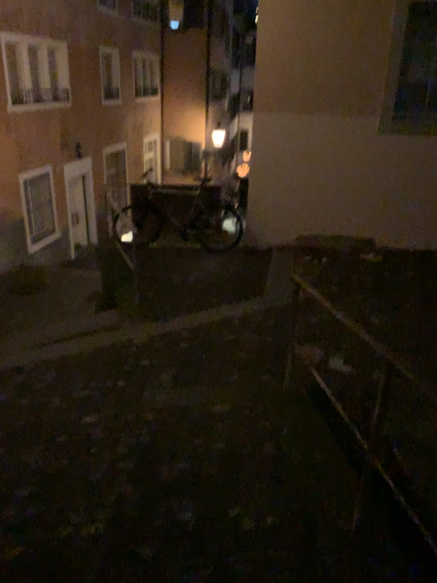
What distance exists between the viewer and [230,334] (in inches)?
169

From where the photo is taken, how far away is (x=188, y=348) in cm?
404

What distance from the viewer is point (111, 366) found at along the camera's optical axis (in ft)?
12.2

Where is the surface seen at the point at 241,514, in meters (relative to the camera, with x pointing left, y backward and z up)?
(-0.09, -1.94, -0.91)

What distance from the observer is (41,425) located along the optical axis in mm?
2799

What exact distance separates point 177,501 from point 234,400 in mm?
1076

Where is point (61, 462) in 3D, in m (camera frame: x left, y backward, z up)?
(0.77, -2.40, -0.87)

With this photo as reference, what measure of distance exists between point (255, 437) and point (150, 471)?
591 mm

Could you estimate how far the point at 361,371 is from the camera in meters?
3.75

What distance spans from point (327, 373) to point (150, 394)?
142cm

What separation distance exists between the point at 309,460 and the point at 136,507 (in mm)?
857

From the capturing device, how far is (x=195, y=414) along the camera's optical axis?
288cm

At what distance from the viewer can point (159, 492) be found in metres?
2.13

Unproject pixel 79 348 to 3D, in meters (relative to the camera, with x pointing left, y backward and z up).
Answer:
(1.16, -4.11, -0.53)

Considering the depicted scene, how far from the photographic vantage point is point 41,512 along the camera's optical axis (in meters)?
2.01

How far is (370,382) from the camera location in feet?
11.9
